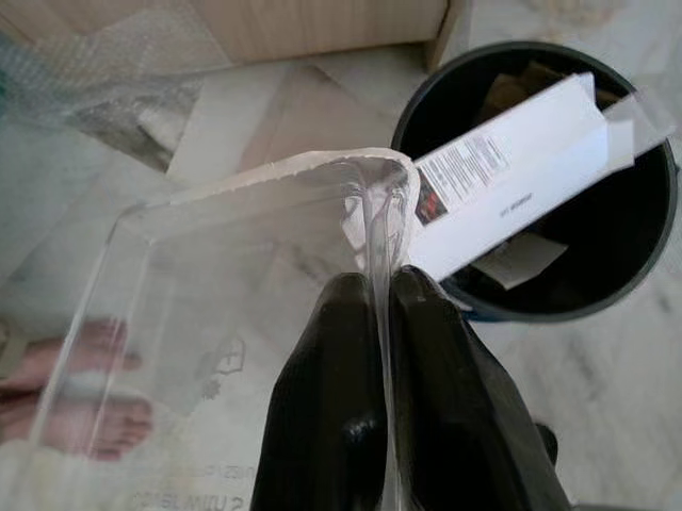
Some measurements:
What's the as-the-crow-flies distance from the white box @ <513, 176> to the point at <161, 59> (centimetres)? About 53.0cm.
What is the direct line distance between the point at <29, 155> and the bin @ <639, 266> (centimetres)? About 99.8cm.
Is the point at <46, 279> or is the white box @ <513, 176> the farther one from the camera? The point at <46, 279>.
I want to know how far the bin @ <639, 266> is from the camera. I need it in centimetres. About 46.5cm.
